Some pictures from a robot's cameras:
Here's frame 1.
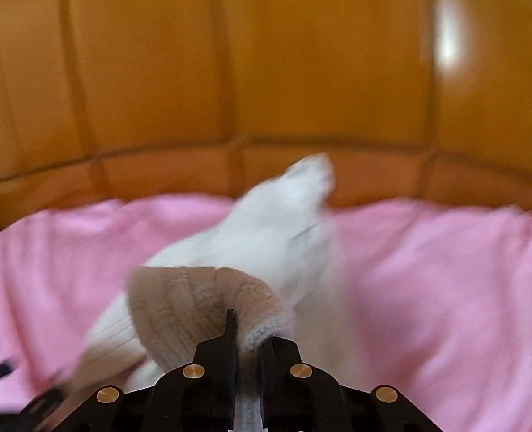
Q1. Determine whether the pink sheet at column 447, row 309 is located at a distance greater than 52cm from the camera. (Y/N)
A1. N

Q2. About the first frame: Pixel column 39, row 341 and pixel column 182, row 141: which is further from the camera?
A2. pixel column 182, row 141

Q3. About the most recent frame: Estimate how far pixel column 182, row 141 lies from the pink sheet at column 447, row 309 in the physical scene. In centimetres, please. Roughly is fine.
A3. 57cm

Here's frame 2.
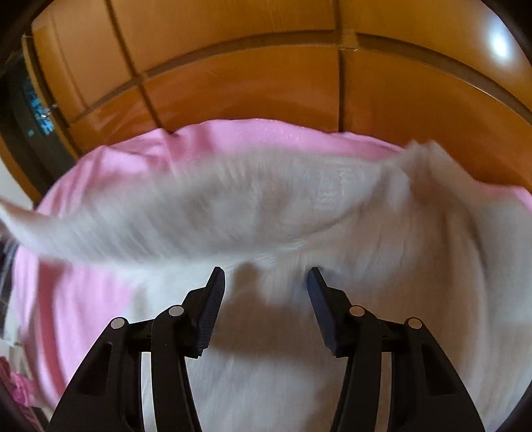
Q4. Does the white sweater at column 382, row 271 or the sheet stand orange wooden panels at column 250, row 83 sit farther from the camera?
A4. the sheet stand orange wooden panels

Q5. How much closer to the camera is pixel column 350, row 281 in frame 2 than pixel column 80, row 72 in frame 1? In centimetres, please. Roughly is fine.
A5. 33cm

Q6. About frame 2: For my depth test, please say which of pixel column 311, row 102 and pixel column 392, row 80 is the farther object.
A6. pixel column 311, row 102

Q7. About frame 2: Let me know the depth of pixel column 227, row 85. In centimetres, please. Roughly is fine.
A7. 24cm

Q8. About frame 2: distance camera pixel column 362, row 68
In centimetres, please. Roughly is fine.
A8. 16cm

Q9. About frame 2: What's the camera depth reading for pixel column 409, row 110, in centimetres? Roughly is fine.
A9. 17cm

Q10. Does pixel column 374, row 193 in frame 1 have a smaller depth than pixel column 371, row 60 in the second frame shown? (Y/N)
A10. N

